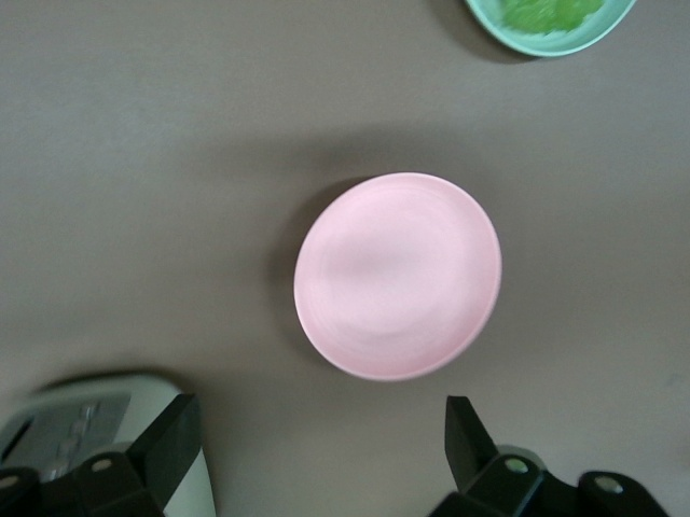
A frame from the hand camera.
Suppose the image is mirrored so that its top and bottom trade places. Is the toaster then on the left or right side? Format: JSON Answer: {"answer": "left"}
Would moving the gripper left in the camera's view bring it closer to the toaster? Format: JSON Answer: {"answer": "yes"}
